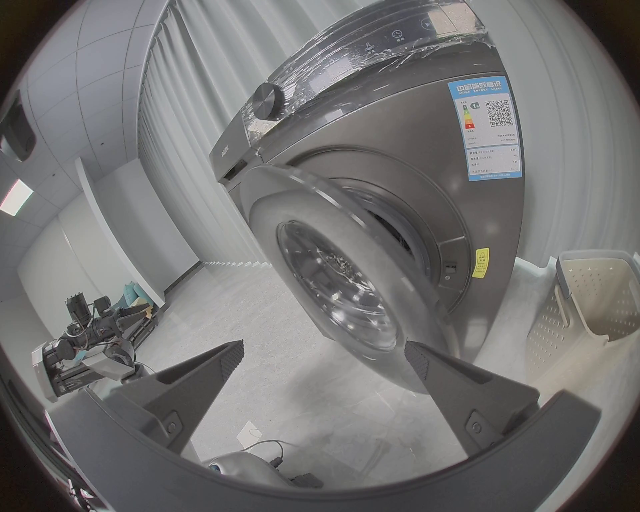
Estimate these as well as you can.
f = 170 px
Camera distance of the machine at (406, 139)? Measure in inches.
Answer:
6.4in
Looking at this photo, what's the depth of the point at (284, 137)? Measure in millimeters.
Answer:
238mm
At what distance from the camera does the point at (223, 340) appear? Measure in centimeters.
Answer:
103.5cm
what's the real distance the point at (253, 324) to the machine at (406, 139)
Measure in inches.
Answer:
47.6in
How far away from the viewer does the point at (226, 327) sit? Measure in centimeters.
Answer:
115.2cm
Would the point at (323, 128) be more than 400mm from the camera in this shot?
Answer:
No
